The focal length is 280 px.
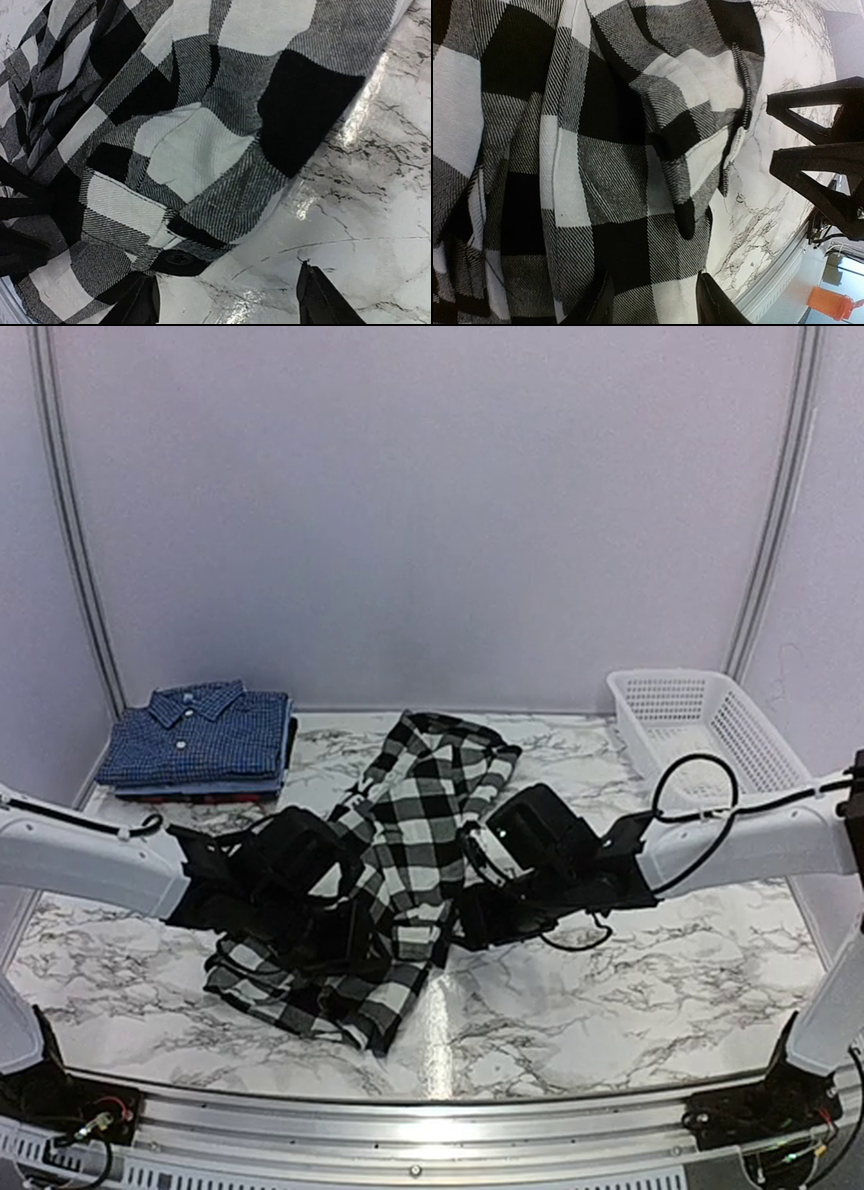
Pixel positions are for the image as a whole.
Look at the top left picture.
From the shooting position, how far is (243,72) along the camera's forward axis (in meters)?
0.119

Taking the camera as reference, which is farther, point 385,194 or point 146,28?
point 146,28

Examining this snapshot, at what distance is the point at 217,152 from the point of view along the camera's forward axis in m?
0.110

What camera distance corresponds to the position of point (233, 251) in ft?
0.459

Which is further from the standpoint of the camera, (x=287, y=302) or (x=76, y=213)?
(x=76, y=213)

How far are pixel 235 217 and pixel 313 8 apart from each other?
93mm

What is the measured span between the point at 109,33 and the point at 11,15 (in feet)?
0.788

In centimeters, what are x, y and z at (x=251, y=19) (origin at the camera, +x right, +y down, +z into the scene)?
(1.6, -6.4, 11.6)

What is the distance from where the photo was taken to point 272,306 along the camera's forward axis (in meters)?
0.131

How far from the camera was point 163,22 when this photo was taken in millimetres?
137

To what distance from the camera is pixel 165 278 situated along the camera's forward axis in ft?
0.513

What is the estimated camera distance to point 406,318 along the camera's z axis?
103mm

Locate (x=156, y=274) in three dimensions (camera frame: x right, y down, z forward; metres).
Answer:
(-0.035, 0.068, 0.158)

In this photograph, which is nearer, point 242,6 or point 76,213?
point 242,6

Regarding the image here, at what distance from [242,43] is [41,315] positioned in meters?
0.206

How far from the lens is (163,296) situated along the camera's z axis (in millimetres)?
157

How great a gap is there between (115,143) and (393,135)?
0.126 m
